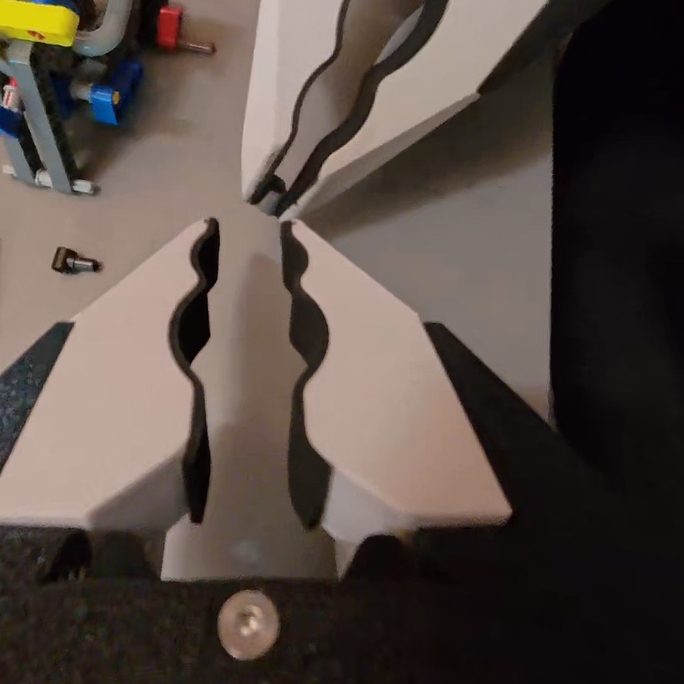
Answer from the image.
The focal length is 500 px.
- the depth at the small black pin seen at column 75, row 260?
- 16.4 centimetres
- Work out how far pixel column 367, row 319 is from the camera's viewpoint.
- 9.9 centimetres
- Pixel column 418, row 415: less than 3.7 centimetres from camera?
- no
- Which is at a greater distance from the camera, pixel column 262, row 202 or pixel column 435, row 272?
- pixel column 435, row 272
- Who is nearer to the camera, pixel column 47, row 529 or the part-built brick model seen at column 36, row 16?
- pixel column 47, row 529
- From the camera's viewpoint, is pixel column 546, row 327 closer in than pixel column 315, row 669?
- no
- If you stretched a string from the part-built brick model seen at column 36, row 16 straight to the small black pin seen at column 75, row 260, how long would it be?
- 7.7 centimetres
